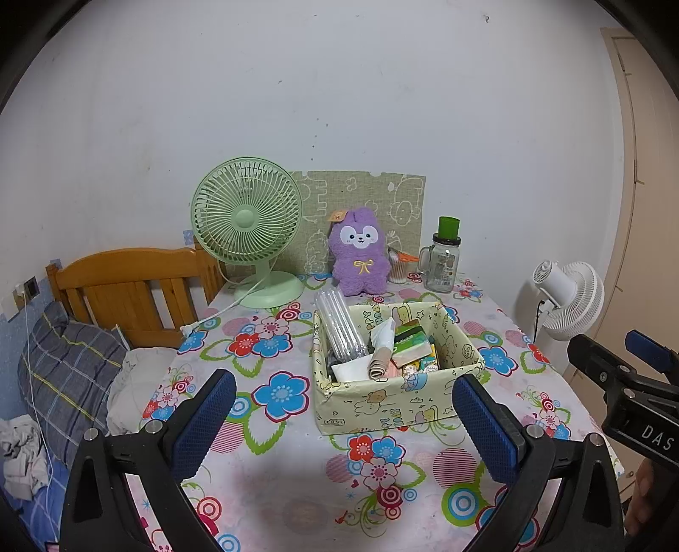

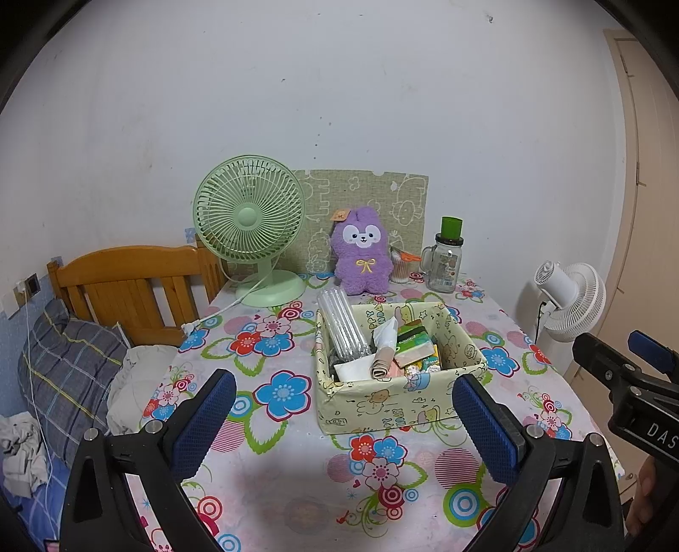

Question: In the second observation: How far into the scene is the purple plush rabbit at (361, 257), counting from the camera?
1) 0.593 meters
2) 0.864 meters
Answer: 1

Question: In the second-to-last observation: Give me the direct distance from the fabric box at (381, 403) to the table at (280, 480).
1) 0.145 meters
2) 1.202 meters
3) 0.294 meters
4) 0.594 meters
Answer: 1

